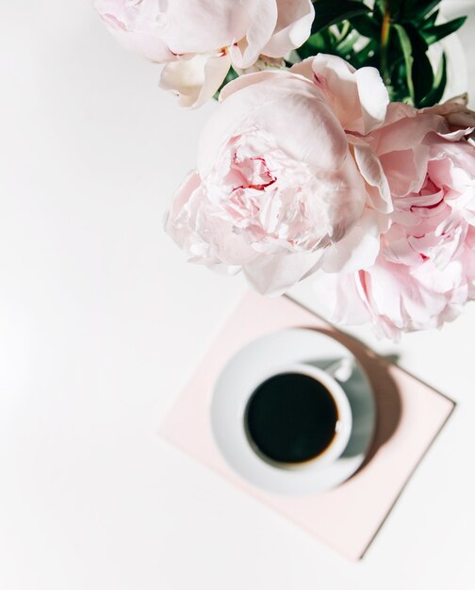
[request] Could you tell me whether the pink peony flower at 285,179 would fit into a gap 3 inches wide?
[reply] no
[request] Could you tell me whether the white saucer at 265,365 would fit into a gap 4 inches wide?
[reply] no
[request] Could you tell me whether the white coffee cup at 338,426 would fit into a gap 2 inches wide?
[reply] no
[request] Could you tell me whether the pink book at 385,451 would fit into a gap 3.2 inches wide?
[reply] no
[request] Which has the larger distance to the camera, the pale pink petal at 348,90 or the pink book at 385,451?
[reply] the pink book
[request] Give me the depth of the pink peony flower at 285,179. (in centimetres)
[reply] 54.1 centimetres
